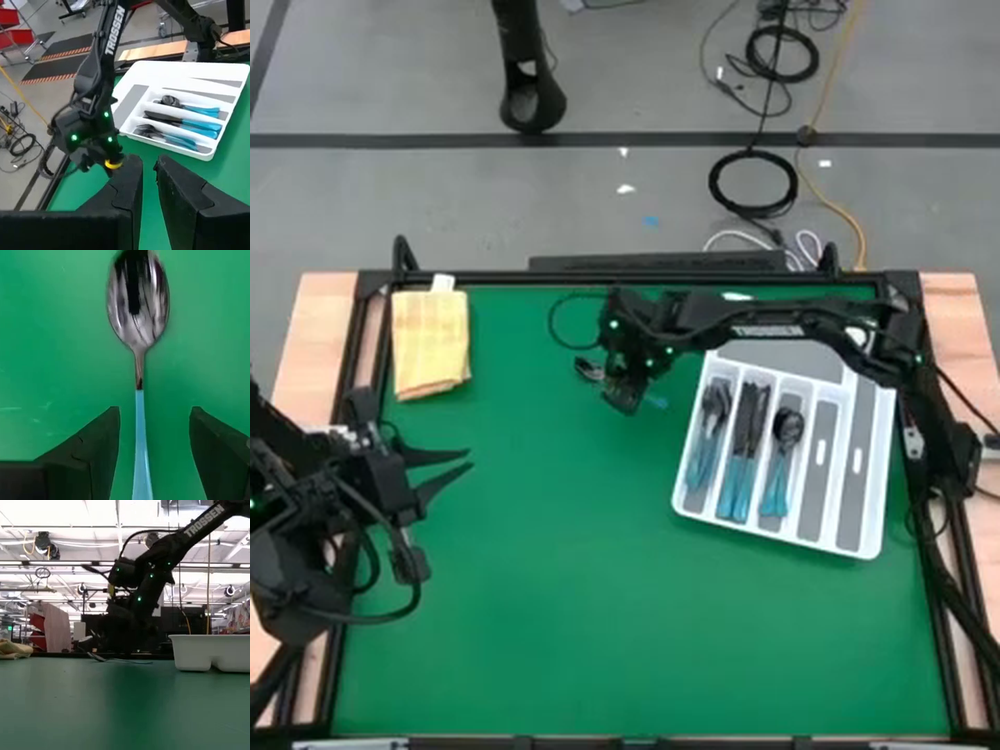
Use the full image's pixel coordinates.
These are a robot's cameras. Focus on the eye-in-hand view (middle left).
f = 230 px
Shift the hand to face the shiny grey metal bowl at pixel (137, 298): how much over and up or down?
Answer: Left 8 mm, then up 53 mm
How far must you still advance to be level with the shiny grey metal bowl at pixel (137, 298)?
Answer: Roughly 28 mm
